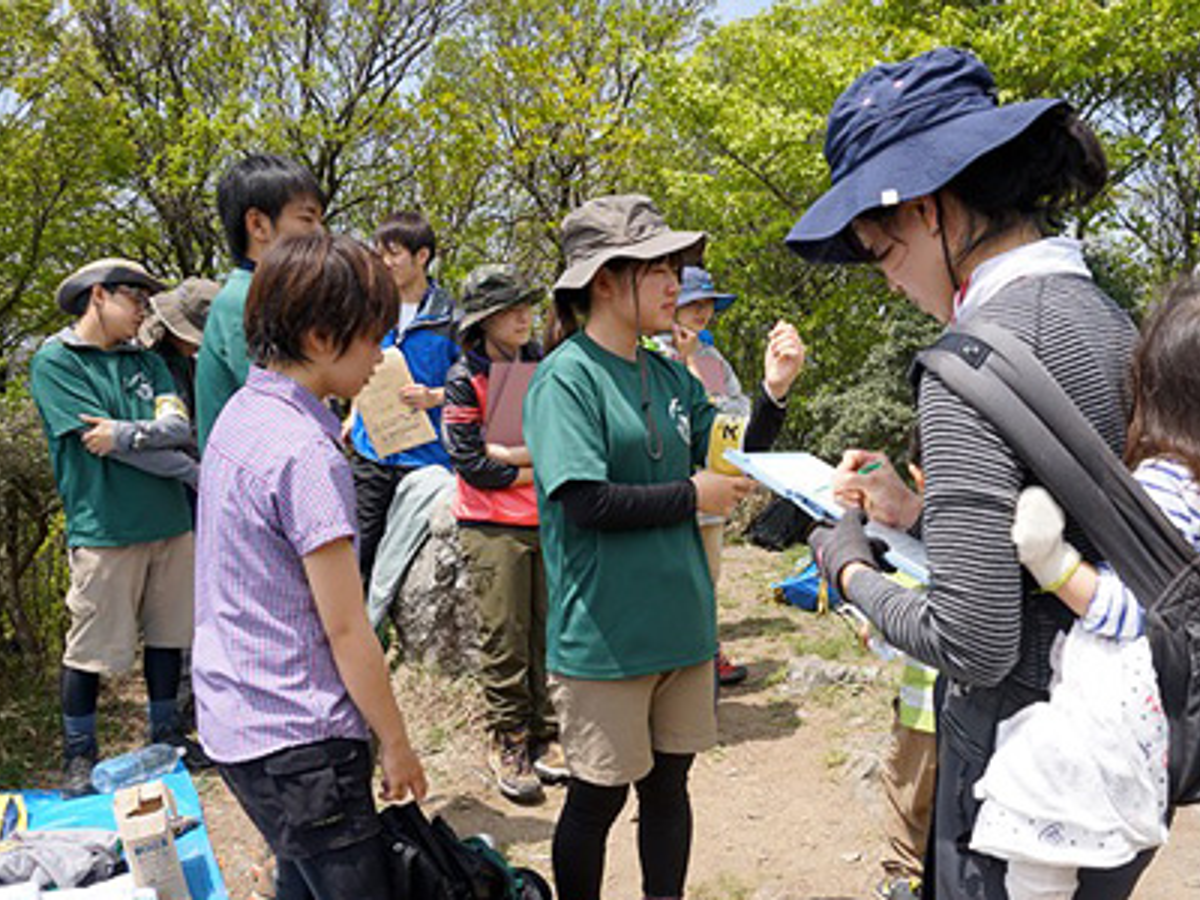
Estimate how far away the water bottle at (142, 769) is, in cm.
359.3
